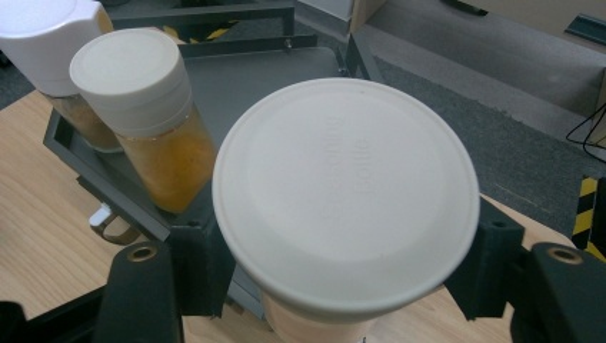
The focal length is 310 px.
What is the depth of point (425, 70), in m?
1.433
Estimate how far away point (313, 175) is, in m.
0.069
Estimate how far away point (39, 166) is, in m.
0.398
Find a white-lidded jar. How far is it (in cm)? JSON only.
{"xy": [127, 67], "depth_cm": 15.3}
